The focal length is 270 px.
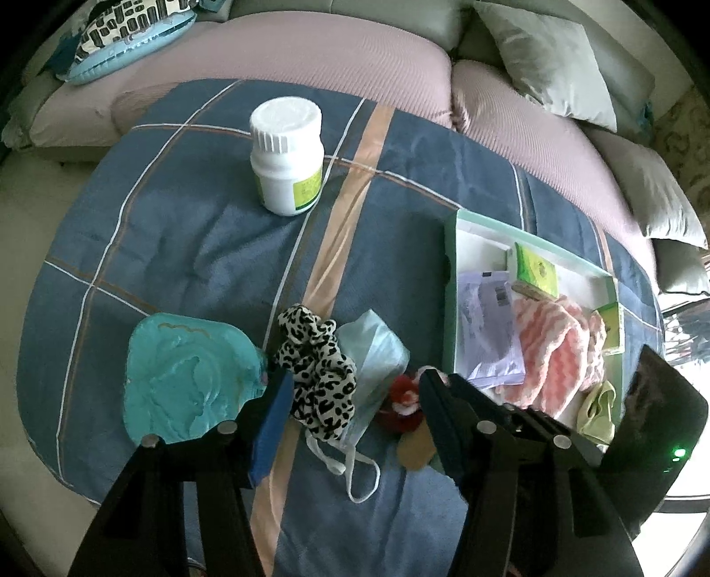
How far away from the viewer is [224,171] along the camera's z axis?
8.88 inches

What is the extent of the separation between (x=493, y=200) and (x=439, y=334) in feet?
0.606

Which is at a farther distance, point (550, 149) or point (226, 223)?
point (550, 149)

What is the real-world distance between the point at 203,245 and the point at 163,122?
0.729 feet

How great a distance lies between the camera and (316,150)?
0.578 feet

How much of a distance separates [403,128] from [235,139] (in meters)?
0.201

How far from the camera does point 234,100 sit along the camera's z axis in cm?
25.9

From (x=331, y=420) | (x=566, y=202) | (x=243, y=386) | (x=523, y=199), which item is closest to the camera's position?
(x=243, y=386)

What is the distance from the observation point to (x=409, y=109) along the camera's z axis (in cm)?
33.7

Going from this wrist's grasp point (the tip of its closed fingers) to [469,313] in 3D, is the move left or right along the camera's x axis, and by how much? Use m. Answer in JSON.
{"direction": "right", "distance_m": 0.099}

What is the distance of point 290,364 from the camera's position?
0.571 ft

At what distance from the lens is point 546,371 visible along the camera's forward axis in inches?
7.76

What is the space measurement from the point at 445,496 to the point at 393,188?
293 millimetres

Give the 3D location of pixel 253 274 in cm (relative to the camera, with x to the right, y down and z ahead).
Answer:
(-8.2, -2.5, 21.0)

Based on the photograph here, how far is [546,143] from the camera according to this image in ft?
1.204

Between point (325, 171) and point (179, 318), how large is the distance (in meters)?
0.198

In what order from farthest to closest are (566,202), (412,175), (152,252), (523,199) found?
(566,202) > (523,199) > (412,175) > (152,252)

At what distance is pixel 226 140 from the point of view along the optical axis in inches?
9.22

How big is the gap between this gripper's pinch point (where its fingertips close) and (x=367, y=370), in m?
0.049

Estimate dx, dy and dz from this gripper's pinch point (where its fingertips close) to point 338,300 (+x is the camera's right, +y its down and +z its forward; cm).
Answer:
(-1.2, -3.9, 8.6)

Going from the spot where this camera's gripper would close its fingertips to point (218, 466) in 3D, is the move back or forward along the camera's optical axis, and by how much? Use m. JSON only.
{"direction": "back", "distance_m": 0.074}

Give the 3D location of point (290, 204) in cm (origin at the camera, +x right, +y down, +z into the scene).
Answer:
(-5.3, -8.5, 21.4)

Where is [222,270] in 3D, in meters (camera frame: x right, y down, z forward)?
(-0.108, -0.029, 0.205)

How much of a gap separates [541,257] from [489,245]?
0.208 feet

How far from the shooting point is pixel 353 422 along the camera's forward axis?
0.179 meters

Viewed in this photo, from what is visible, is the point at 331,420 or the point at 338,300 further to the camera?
the point at 338,300
